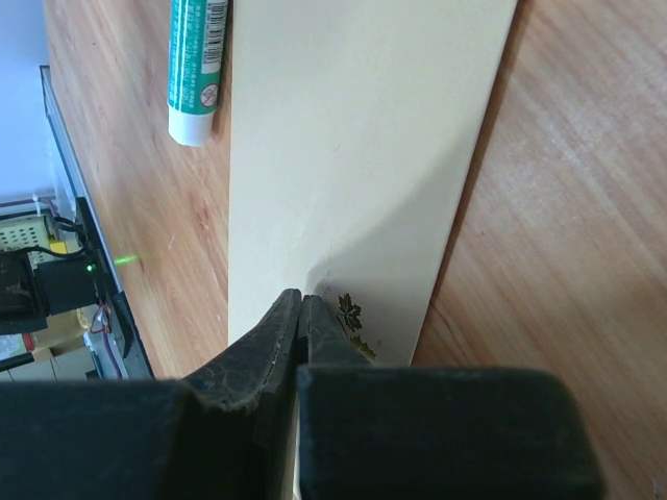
depth reading for pixel (33, 319): 46 cm
pixel (478, 149) ↔ pixel (33, 319) distance: 51 cm
farthest of pixel (661, 253) and pixel (212, 344): Pixel (212, 344)
depth to pixel (126, 347): 49 cm
pixel (539, 144) to pixel (661, 253) dist: 3 cm
distance camera to pixel (539, 144): 8 cm
